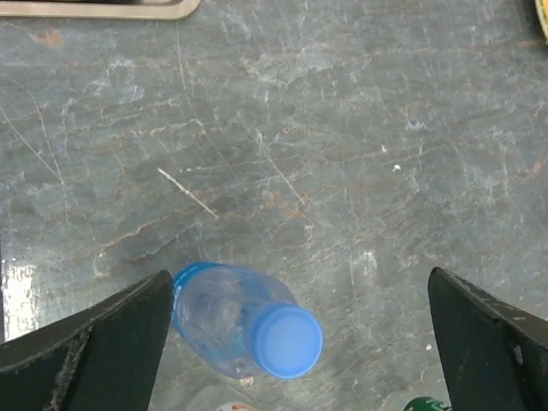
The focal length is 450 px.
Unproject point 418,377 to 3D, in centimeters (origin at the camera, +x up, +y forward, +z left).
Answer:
(-18.9, 47.1, -15.9)

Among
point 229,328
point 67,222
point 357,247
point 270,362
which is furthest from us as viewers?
point 357,247

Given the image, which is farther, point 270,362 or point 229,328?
point 229,328

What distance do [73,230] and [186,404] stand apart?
17.5 centimetres

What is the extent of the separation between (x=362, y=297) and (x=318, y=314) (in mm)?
54

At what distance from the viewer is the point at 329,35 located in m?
0.478

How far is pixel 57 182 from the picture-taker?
37.1 centimetres

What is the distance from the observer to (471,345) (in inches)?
4.20

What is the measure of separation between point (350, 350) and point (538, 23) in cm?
52.4

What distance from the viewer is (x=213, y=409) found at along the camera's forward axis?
1.162ft

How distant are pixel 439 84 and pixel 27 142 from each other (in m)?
0.434

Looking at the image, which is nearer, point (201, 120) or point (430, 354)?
point (201, 120)

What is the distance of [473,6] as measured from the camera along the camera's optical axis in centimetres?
56.1

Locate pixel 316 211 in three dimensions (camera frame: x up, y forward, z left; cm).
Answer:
(-0.6, 45.0, -4.3)

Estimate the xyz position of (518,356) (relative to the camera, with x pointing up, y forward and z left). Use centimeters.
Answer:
(-3.0, 8.3, -4.8)

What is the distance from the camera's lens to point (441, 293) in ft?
0.430

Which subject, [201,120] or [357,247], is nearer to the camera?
[201,120]

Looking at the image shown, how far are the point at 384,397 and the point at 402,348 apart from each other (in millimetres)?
54

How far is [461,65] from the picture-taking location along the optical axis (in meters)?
0.542

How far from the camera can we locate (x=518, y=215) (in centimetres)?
55.2

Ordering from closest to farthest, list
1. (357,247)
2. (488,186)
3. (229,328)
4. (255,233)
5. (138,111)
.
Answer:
(229,328), (138,111), (255,233), (357,247), (488,186)

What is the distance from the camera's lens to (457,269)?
0.506m

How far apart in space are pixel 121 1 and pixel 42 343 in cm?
38.4
